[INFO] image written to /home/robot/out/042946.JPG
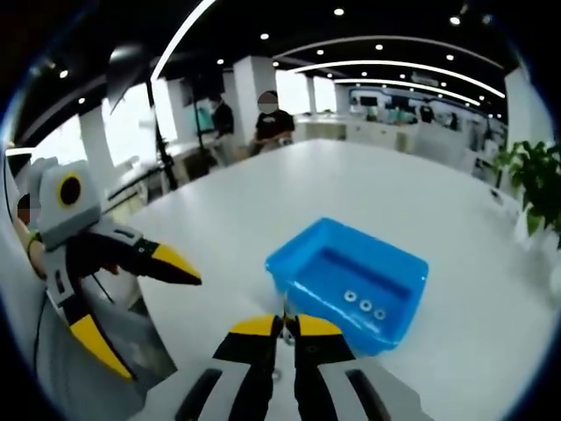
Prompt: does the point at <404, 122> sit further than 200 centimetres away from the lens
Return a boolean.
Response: True

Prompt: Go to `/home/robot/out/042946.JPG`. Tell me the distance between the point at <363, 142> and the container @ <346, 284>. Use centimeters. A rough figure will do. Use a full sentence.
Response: The real-world distance between the point at <363, 142> and the container @ <346, 284> is approximately 264 centimetres.

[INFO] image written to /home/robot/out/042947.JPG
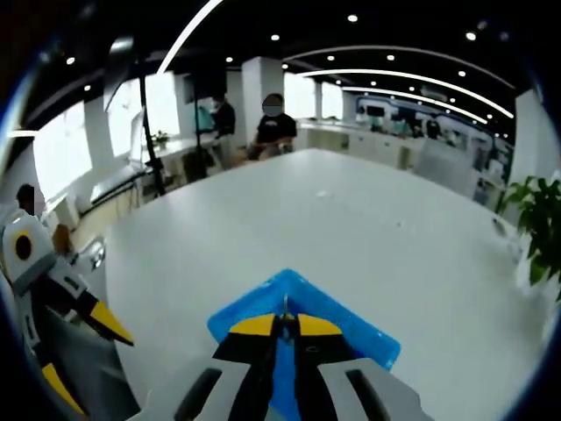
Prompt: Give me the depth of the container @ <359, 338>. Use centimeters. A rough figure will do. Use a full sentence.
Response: The container @ <359, 338> lies at roughly 16 centimetres from the camera.

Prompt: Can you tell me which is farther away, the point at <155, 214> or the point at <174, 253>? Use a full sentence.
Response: Comparing how far the point at <155, 214> and the point at <174, 253> are from the camera, the farther is the point at <155, 214>.

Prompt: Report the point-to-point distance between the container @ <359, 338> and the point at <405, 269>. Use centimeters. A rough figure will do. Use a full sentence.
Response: Measured point to point, the container @ <359, 338> and the point at <405, 269> are 18 centimetres apart.

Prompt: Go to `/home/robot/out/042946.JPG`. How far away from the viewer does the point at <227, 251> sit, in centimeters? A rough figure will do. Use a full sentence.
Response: Looking through the camera, the point at <227, 251> is about 31 centimetres away.

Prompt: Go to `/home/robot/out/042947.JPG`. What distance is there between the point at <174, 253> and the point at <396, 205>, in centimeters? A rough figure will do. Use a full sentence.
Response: In the real scene, the point at <174, 253> and the point at <396, 205> are separated by 59 centimetres, point to point.

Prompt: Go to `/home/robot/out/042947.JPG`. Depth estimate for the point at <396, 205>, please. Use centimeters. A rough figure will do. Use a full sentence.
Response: Seen from the camera, the point at <396, 205> lies at a depth of 48 centimetres.

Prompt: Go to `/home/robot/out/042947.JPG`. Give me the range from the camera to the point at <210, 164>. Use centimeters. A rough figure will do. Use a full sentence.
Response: The camera sees the point at <210, 164> at a depth of 204 centimetres.

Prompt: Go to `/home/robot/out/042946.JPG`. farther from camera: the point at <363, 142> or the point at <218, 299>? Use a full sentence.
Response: Of the point at <363, 142> and the point at <218, 299>, the more distant from the viewpoint is the point at <363, 142>.

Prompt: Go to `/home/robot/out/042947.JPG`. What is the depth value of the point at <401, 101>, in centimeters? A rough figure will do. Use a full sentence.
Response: The point at <401, 101> lies at roughly 363 centimetres from the camera.

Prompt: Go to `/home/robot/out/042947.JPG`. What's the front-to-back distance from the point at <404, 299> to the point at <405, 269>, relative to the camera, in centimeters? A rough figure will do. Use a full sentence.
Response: The range offset of the point at <405, 269> beyond the point at <404, 299> is 5 centimetres.

